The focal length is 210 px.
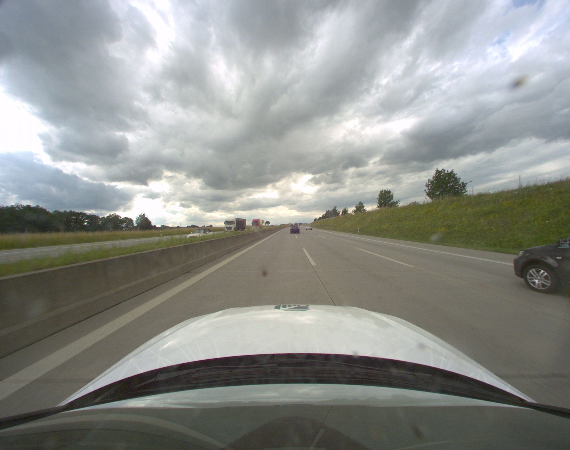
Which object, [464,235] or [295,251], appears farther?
[464,235]

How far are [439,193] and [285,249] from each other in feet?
124

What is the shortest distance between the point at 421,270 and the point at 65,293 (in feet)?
28.0

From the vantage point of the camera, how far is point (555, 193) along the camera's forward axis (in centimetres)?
1720

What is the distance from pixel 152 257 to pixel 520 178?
32516 millimetres

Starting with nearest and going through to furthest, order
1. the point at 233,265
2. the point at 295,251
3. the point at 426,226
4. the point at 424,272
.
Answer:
the point at 424,272
the point at 233,265
the point at 295,251
the point at 426,226

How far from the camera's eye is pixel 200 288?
5234 mm

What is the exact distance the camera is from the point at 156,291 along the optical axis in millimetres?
5119

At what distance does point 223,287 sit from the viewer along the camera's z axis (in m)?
5.23

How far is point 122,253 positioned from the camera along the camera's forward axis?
196 inches

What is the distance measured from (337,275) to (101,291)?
556 cm

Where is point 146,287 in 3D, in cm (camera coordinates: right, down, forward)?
(-340, 151, 510)

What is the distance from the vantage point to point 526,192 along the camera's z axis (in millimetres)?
20337

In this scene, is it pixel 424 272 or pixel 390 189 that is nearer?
pixel 424 272

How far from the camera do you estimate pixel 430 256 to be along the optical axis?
33.3 ft

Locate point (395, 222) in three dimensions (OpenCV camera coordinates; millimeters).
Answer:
(17586, -123, 35232)

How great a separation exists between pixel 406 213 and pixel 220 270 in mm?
37488

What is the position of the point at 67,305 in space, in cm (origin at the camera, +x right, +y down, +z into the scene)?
(-345, 125, 333)

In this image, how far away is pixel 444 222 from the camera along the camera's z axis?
23.6m

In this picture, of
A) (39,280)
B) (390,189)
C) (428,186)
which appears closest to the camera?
(39,280)

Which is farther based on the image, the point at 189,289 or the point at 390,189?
the point at 390,189

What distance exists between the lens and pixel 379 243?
55.6 feet

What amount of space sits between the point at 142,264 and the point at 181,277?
4.74ft
